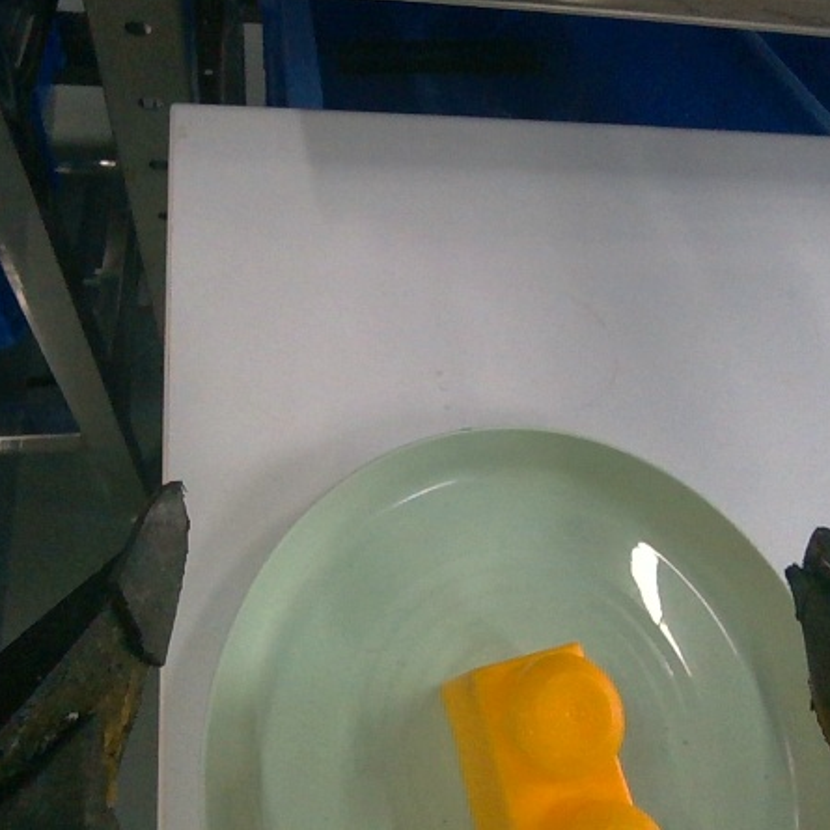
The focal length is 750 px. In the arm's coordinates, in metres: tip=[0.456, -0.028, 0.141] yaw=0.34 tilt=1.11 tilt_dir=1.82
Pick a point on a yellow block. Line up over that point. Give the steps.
Yellow block: pixel (538, 719)
Spot straight below the gripper: (381, 726)
Gap right in the image: about 0.028 m
Gap up in the image: about -0.007 m
Image right, in the arm's axes = (cos(yaw), sin(yaw)) = (cos(0.34), sin(0.34)) = (0.943, 0.333)
Image up, in the arm's axes = (-sin(yaw), cos(yaw)) = (-0.333, 0.943)
Move = gap right * image right + gap up * image up = 0.028 * (0.943, 0.333) + (-0.007) * (-0.333, 0.943) = (0.029, 0.003) m
Target = tip + move = (0.456, -0.028) + (0.029, 0.003) = (0.485, -0.025) m
Length of the move = sqrt(0.029^2 + 0.003^2) = 0.029 m
Lined up already (within 0.02 m)? 0.029 >= 0.02, so no
